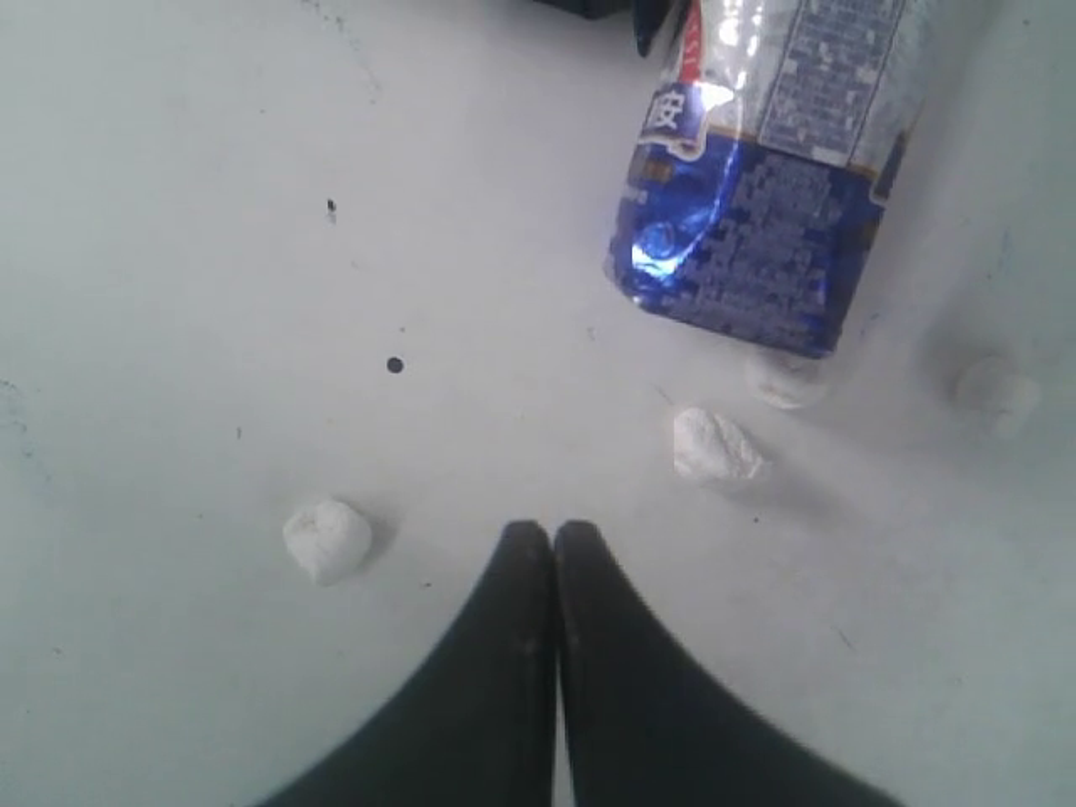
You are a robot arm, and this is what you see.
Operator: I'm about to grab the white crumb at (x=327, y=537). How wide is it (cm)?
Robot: About 1.9 cm.
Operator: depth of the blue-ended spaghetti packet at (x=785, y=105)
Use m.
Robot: Somewhere near 0.154 m.
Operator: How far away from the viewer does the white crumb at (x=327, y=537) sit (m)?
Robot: Looks like 0.214 m.
